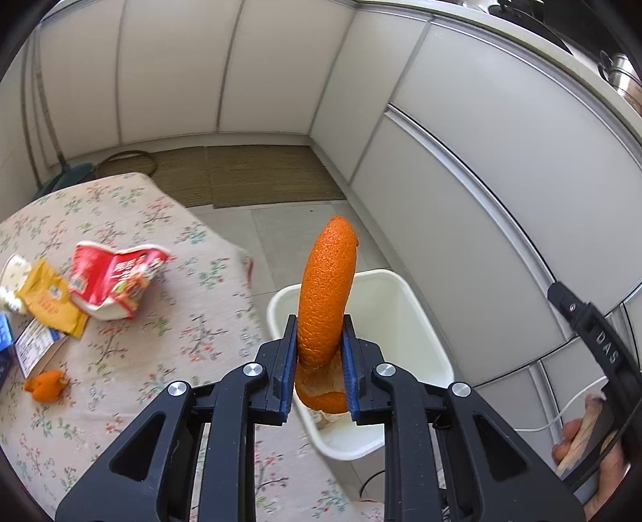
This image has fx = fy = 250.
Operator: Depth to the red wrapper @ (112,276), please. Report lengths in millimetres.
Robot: 210 mm.
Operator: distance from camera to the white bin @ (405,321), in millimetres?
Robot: 379 mm.
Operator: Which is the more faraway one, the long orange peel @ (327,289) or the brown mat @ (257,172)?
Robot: The brown mat.
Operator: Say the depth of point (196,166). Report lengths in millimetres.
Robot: 797 mm.
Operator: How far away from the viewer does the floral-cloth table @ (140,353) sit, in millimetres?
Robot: 204 mm.
